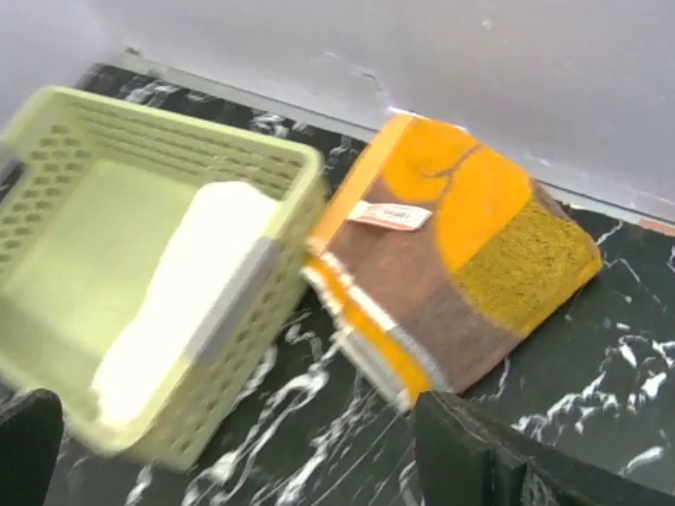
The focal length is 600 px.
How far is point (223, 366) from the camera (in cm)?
35.9
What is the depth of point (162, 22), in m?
0.572
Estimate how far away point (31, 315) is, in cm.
50.1
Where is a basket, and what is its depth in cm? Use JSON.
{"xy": [24, 272], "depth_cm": 52.8}
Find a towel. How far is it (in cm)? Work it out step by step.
Position in the image: (452, 257)
Opposite edges: (340, 343), (522, 169)
Size in the image = sqrt((522 - 340)**2 + (343 - 169)**2) = 252 px
Physical size ~ 14.0 cm
Distance = focal length * physical size / size in the image = 600 * 14.0 / 252 = 33.3 cm
